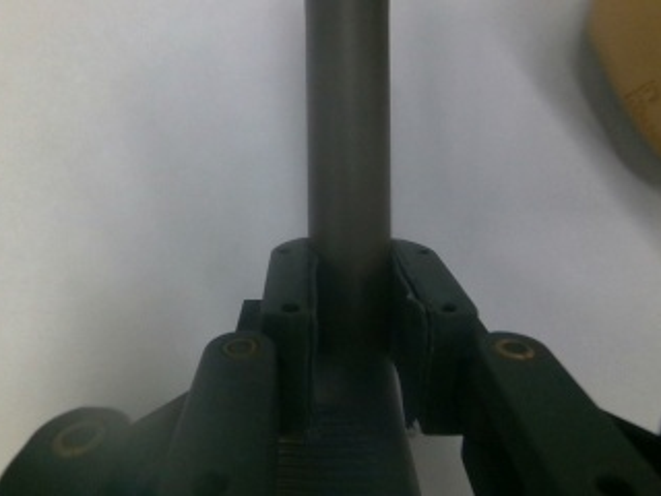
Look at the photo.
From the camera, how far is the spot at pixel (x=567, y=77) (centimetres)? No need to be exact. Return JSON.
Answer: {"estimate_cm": 14}
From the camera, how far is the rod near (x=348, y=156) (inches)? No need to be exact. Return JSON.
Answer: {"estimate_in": 3}
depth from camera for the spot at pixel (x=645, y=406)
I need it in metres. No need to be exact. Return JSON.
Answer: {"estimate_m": 0.13}
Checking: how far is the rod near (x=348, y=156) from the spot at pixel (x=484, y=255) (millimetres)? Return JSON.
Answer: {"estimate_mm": 66}
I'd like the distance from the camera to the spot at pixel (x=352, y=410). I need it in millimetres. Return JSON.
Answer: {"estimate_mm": 87}
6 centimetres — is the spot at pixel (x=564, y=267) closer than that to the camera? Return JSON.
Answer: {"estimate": false}
